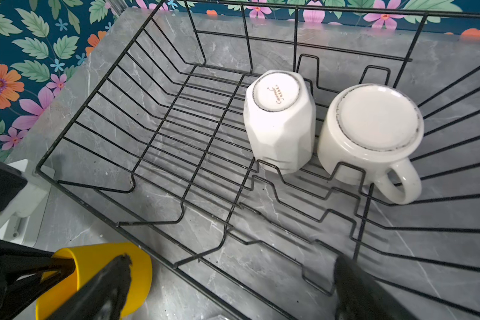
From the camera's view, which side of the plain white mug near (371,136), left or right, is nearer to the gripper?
left
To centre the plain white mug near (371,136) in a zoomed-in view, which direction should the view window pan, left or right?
right
